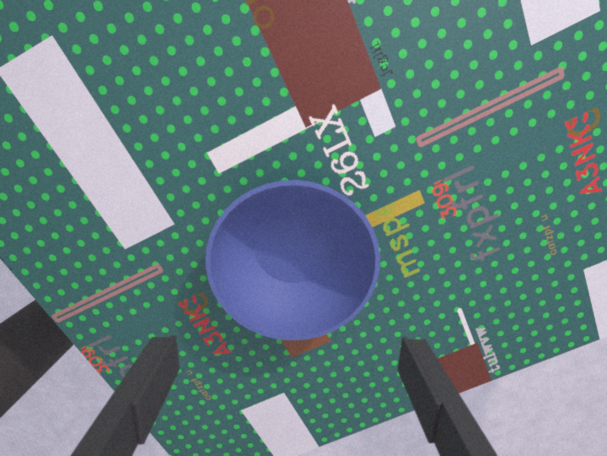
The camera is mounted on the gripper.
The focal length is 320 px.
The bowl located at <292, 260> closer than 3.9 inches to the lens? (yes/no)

No

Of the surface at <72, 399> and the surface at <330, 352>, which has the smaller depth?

That would be the surface at <330, 352>.

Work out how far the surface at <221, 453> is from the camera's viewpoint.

Roughly 12.1 inches.

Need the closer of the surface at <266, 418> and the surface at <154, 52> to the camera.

The surface at <154, 52> is nearer.

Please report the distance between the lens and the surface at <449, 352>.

It's about 10.9 inches away.

